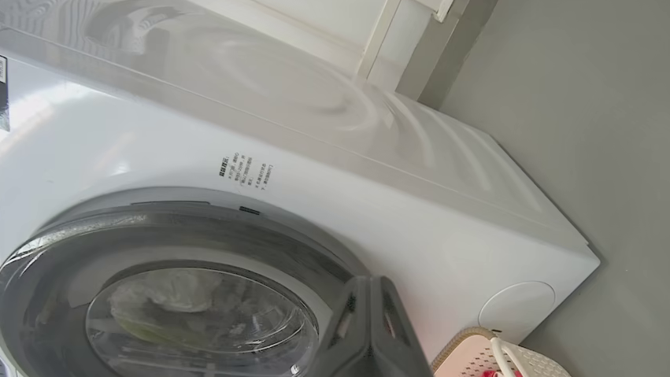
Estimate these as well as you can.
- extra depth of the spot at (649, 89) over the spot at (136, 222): 0.17 m
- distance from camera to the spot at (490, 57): 0.91 m
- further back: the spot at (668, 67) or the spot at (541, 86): The spot at (541, 86)
